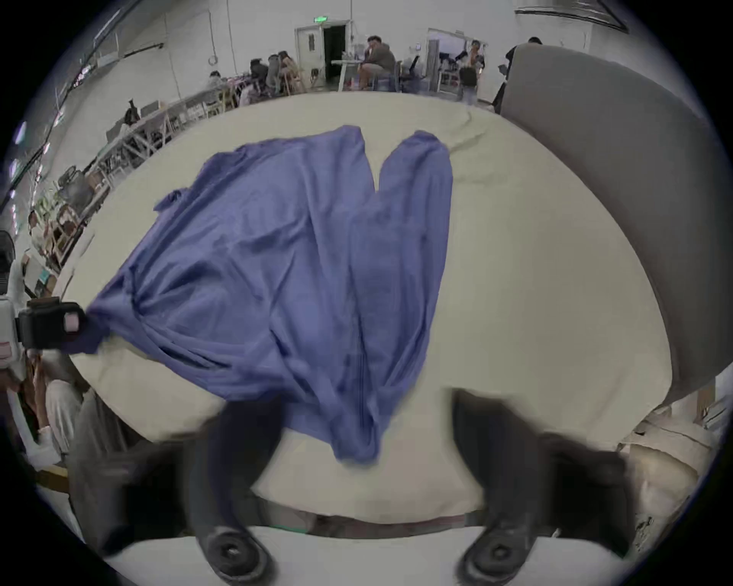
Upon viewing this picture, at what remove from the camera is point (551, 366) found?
0.153 meters

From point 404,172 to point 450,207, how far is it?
94 mm

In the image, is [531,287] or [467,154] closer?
[531,287]

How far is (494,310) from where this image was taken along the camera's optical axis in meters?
0.181

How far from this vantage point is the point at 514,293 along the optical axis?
18.8 centimetres

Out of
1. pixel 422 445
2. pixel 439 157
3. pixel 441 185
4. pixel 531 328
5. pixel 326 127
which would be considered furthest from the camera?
pixel 326 127

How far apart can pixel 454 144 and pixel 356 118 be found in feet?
0.941

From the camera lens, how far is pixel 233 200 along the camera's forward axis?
254mm

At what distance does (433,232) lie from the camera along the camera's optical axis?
0.761 feet

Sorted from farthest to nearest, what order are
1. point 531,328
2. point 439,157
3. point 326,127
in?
point 326,127
point 439,157
point 531,328

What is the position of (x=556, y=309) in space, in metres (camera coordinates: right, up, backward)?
(0.208, -0.018, -0.177)

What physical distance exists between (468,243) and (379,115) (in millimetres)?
546

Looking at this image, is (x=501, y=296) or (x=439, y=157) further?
(x=439, y=157)

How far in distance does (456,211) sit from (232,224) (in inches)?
11.10

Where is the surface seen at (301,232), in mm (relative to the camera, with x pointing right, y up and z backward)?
(-70, 65, -220)

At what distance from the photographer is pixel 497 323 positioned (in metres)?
0.176

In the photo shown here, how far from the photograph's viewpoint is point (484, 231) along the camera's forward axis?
0.232 metres

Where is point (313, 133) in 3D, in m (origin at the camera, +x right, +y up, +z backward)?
(-0.123, 0.371, -0.406)

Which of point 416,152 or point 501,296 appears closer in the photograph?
point 501,296

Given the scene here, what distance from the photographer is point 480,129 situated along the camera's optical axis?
0.501 m

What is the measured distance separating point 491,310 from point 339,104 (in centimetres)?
86.9

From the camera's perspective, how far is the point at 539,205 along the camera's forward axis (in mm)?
280

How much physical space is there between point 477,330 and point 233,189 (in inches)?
14.60
